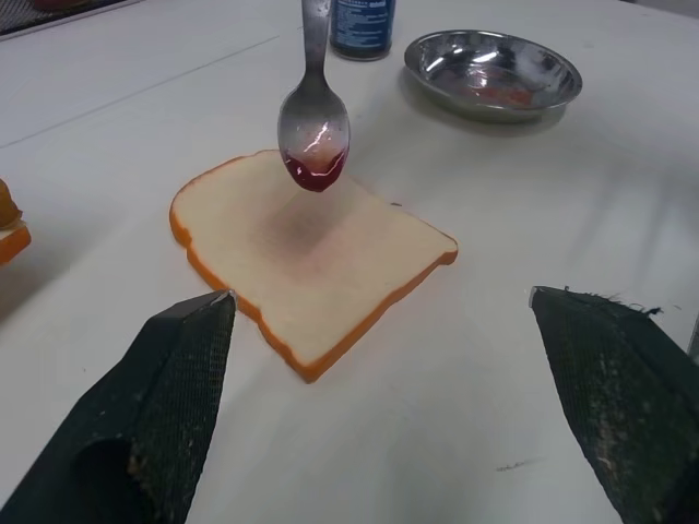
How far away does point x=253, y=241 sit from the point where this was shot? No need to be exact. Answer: 9 inches.
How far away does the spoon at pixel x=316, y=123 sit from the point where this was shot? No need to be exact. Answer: 7 inches.
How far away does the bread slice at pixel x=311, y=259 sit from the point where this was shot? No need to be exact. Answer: 9 inches.
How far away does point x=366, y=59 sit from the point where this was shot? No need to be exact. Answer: 15 inches.
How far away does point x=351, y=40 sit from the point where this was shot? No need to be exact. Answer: 15 inches.
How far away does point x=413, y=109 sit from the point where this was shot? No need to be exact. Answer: 13 inches.
